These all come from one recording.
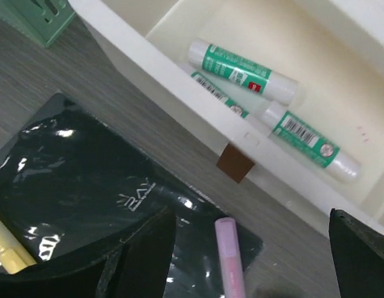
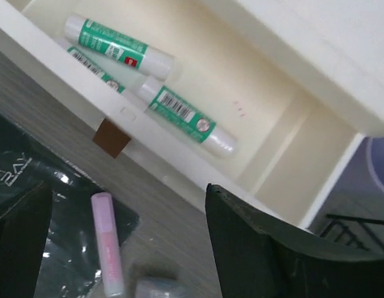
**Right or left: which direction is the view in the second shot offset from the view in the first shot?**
Right

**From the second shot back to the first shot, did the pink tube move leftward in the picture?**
No

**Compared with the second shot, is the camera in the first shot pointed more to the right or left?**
Left

